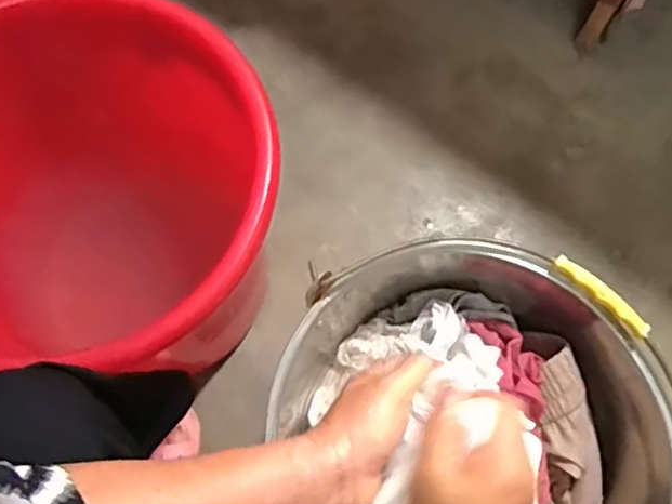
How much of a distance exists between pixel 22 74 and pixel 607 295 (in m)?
0.58

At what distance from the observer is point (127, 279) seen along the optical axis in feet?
2.74

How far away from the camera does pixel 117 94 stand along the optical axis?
688mm

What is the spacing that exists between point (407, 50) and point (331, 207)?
29.2 centimetres

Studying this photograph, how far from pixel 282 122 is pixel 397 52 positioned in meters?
0.22

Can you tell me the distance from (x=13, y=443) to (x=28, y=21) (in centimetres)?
39.2

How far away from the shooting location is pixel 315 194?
0.89m

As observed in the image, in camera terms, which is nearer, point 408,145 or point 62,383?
point 62,383

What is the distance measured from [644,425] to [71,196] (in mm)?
670

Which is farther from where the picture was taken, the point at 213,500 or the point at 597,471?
the point at 597,471

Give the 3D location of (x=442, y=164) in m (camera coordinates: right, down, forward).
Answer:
(0.154, -0.126, 0.905)

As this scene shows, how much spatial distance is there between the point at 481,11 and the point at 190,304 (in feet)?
2.49

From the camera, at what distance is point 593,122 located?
0.91 m

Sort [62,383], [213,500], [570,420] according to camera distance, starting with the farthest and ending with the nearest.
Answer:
[570,420] > [62,383] > [213,500]

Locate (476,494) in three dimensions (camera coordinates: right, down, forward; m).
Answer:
(0.078, 0.135, 0.337)

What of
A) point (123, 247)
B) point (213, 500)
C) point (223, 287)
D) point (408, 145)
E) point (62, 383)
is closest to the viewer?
point (213, 500)

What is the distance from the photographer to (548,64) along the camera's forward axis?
960mm

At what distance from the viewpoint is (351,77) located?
37.86 inches

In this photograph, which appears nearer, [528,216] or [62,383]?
[62,383]

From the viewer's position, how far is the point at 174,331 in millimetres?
457

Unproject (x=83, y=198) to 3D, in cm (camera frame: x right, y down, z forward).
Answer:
(-31.3, -6.5, 75.5)

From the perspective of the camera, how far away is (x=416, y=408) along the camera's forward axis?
0.38 meters

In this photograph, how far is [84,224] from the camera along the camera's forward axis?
774 millimetres
